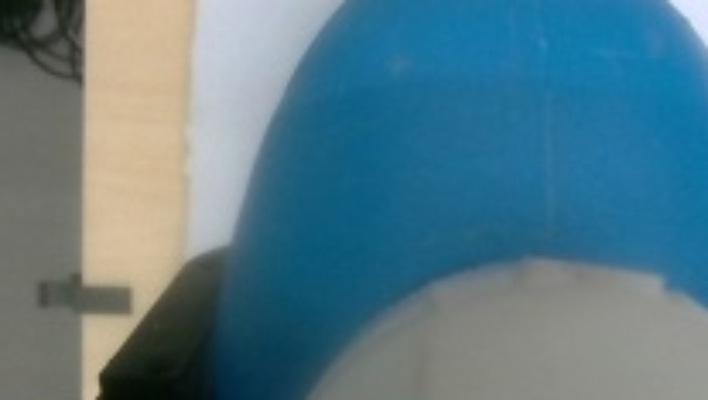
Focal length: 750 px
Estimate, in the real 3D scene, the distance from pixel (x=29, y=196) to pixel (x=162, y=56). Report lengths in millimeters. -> ~835 mm
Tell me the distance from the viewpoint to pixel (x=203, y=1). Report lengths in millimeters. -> ~546 mm
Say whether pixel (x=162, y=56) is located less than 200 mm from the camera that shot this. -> No
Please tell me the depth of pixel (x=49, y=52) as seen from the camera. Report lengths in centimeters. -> ~127.5 cm
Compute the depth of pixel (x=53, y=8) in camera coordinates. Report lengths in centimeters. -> ~127.2 cm
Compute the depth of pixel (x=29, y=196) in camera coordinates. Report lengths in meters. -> ~1.280 m
